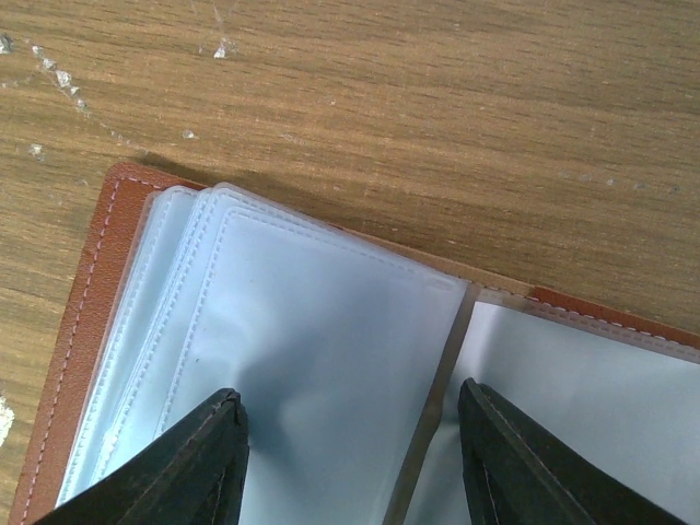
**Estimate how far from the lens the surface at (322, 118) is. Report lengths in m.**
0.102 meters

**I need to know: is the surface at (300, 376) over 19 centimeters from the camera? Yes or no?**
No

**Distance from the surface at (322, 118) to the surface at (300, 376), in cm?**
6.0 centimeters

